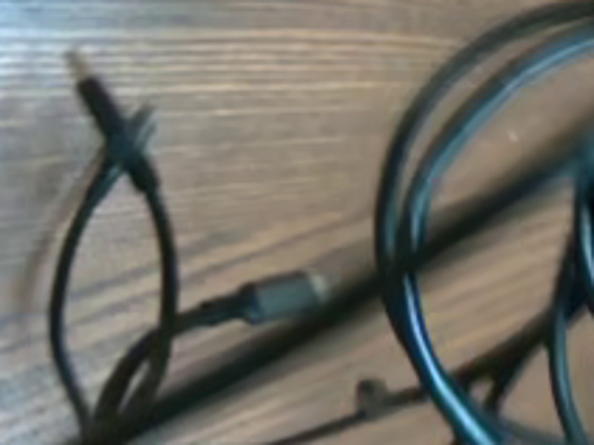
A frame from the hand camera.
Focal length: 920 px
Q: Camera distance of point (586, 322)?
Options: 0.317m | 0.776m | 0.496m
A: 0.496m
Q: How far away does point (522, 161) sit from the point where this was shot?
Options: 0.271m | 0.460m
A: 0.460m
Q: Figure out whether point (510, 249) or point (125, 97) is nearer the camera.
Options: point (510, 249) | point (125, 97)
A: point (125, 97)
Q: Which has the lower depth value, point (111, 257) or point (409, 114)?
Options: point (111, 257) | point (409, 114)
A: point (111, 257)
